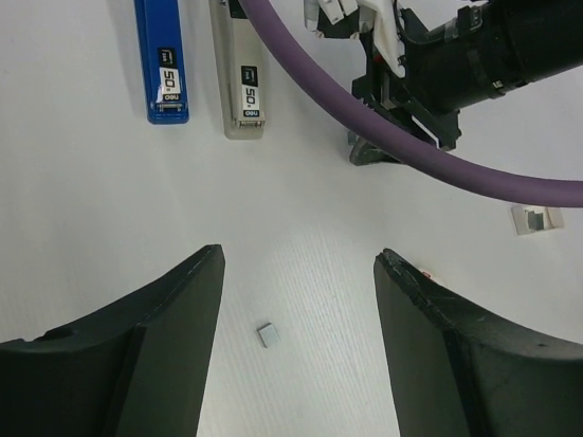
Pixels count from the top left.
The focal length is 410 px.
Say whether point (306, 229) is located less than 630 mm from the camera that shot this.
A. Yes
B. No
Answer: A
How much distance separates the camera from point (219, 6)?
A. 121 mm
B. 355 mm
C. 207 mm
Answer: B
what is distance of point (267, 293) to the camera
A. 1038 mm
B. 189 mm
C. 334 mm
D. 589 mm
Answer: C
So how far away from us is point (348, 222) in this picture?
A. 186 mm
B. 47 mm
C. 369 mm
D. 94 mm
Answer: C
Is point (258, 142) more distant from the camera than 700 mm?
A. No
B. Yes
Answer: A
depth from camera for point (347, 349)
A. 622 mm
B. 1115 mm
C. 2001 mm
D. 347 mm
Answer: D
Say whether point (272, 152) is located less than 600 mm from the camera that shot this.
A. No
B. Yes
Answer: B
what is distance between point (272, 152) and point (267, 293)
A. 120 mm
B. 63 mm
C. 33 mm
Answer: A
